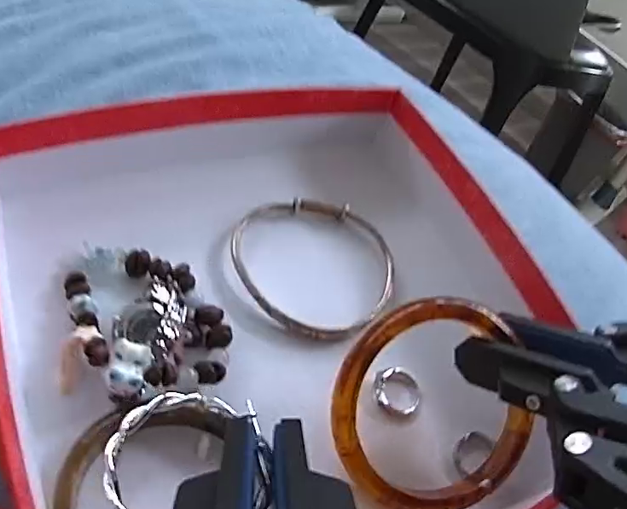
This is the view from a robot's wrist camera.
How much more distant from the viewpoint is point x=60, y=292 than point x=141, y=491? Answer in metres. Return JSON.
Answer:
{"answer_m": 0.035}
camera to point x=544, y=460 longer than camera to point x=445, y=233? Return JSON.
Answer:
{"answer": false}
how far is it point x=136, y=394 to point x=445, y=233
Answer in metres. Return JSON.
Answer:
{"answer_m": 0.162}
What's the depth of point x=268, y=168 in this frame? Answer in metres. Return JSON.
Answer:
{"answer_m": 0.252}
